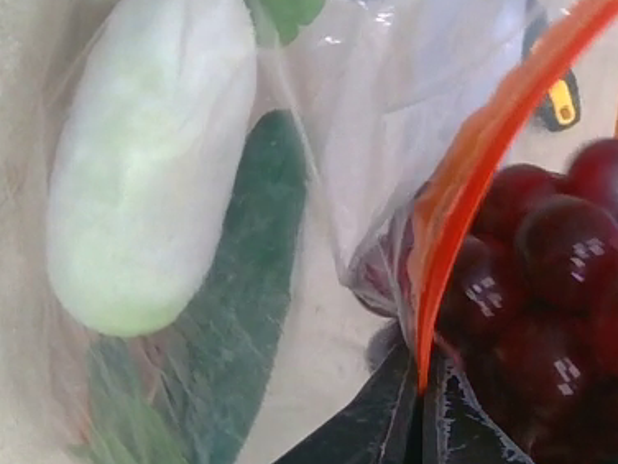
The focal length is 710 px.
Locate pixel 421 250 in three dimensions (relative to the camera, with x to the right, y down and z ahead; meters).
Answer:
(0.022, 0.004, 0.135)

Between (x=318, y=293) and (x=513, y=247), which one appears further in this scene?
(x=318, y=293)

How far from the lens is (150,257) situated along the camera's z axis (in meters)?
0.259

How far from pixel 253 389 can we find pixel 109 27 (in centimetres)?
19.0

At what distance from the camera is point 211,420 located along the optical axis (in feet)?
1.174

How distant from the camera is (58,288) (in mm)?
272

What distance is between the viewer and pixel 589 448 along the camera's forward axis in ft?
0.390

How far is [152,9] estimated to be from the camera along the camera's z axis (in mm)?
247

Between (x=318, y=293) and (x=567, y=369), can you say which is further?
(x=318, y=293)

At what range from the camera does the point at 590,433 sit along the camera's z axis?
120mm

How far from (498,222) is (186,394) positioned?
24.1 cm

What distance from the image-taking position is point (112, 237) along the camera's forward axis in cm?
25.6

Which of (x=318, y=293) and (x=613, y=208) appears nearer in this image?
(x=613, y=208)

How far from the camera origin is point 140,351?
0.341 m

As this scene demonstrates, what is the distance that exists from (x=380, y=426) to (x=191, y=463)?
0.279 meters

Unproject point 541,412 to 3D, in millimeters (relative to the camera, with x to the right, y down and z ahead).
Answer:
(42, 33, 124)

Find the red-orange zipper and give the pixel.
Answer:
(571, 32)

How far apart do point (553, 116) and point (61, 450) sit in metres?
0.317

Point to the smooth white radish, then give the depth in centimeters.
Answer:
(150, 148), 24.5 centimeters
